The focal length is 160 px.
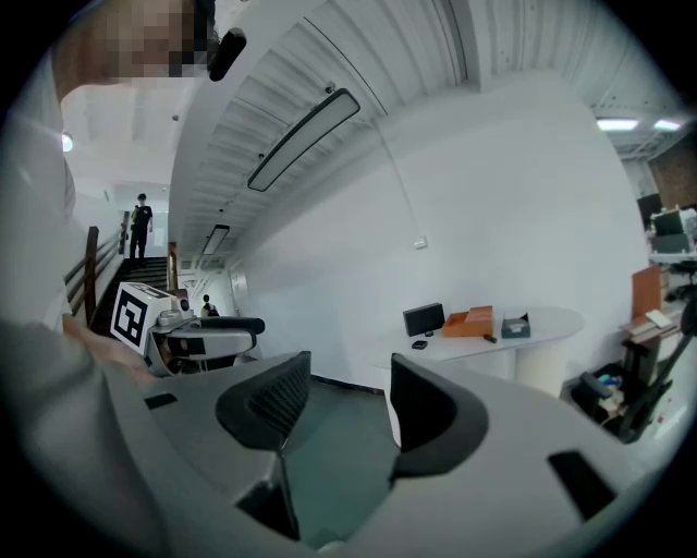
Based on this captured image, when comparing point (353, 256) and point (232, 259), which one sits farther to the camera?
point (232, 259)

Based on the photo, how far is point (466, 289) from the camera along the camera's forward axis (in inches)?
38.42

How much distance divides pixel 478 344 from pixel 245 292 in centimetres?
377.6

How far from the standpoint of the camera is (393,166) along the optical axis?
1.193m

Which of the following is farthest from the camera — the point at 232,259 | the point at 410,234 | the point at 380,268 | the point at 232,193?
the point at 232,259

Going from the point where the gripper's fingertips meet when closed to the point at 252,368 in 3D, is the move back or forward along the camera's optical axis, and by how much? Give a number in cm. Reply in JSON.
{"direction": "back", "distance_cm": 4.1}

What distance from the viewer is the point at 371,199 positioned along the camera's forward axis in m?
1.340

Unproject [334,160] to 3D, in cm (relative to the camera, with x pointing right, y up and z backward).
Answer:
(-16.3, 123.1, -153.7)

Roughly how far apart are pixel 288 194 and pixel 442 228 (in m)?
1.957

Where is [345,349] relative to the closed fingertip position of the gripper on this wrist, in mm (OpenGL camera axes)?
(-40, -705, -1526)

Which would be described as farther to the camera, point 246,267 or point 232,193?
point 246,267

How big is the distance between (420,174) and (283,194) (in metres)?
1.840

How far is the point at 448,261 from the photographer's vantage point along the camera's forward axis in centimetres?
103.9

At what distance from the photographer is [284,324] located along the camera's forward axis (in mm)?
2289

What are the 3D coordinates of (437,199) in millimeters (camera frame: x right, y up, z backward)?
(622, 548, -1037)

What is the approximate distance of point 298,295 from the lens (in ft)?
6.621

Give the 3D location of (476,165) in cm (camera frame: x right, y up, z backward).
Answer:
(87.0, 76.9, -83.9)

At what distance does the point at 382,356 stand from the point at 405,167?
135.5 centimetres

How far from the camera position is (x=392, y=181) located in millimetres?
1215

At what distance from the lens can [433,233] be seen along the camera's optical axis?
107.8cm

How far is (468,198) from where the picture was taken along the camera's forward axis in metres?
0.911

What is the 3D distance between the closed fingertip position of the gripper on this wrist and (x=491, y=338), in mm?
807

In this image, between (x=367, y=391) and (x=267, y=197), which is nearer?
(x=367, y=391)

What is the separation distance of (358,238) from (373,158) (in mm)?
745

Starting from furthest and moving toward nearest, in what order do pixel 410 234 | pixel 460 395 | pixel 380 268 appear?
1. pixel 380 268
2. pixel 410 234
3. pixel 460 395

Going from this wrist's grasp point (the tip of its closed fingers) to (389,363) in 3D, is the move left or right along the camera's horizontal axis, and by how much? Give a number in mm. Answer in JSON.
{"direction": "right", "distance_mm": 188}

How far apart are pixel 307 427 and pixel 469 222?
7.009ft
